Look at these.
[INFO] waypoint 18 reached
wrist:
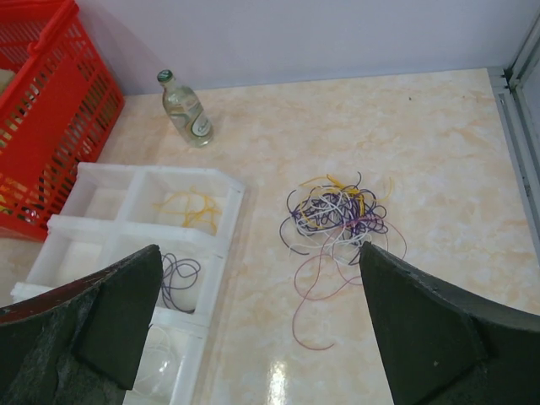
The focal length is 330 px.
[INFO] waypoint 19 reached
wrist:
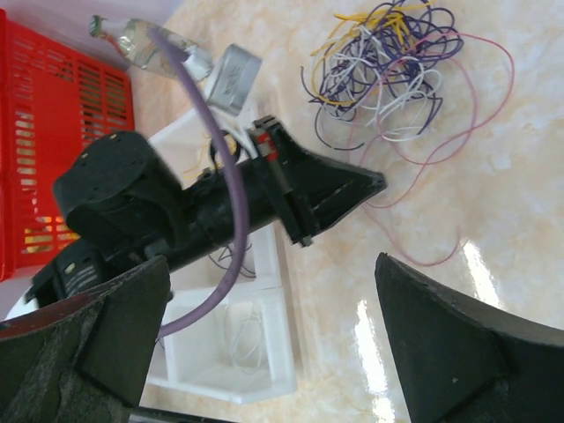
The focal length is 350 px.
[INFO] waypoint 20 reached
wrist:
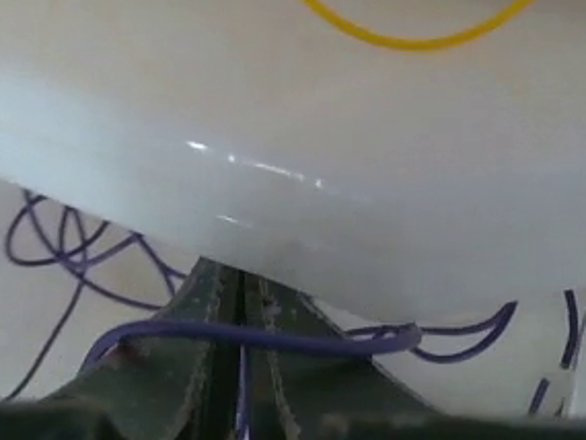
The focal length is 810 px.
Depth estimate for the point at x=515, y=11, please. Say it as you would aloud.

six inches

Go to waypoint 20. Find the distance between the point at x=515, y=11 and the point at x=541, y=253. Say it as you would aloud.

two inches

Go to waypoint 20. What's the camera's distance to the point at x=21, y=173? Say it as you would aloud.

five inches

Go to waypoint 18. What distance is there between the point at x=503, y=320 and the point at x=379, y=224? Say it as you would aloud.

nineteen inches

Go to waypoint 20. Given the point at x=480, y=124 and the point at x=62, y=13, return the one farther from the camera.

the point at x=62, y=13

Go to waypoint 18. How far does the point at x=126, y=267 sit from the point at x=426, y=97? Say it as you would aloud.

twenty-six inches

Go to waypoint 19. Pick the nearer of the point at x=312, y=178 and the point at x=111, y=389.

the point at x=111, y=389

